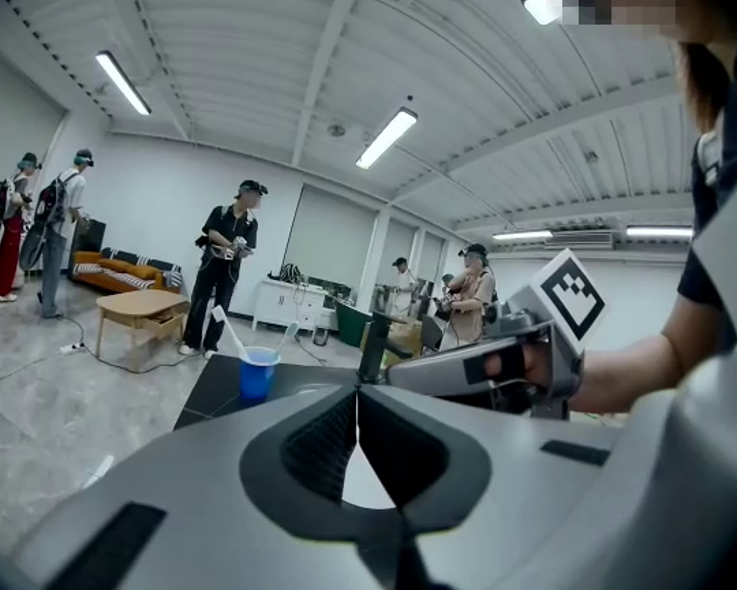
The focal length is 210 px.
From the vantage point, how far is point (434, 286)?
4.892 metres

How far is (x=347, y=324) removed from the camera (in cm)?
338.5

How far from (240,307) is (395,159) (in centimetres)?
344.3

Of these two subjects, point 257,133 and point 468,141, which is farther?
point 257,133

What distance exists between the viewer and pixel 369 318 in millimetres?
3277

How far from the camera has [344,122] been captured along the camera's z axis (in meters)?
2.045

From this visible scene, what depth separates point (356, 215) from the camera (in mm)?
3959

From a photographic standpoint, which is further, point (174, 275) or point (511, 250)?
point (511, 250)

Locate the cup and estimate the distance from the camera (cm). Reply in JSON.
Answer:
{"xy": [258, 374], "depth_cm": 30.9}

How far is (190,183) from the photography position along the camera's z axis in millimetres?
2408

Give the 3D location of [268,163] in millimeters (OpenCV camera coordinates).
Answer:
(-1728, -2314, 2966)

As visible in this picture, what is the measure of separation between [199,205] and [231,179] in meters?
0.684

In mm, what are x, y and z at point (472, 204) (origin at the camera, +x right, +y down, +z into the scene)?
(1964, -1662, 3458)

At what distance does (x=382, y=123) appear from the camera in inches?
78.93

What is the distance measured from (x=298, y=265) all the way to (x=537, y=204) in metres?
4.272

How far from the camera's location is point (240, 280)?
120.71 inches

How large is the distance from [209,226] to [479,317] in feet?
8.509

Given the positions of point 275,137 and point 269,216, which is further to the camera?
point 269,216
